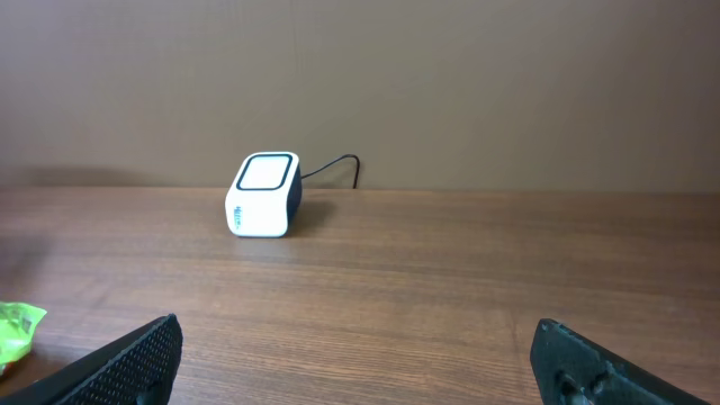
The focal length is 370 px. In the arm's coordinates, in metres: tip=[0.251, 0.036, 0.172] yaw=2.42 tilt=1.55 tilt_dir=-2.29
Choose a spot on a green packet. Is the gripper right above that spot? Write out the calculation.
Green packet: pixel (20, 315)
Spot straight below the gripper: below the image
Offset right in the image ≈ -0.305 m
Offset up in the image ≈ 0.170 m
Image right, in the arm's axes = (cos(yaw), sin(yaw)) = (cos(2.42), sin(2.42)) = (-0.751, 0.661)
Image up, in the arm's axes = (-sin(yaw), cos(yaw)) = (-0.661, -0.751)
Move = offset right × image right + offset up × image up = -0.305 × (-0.751, 0.661) + 0.170 × (-0.661, -0.751) = (0.117, -0.329) m
New position = tip + move = (0.251, 0.036) + (0.117, -0.329) = (0.368, -0.293) m
Distance to move = √(0.117² + (-0.329)²) = 0.349 m
Lined up (within 0.02 m)? 0.349 ≥ 0.02, so no
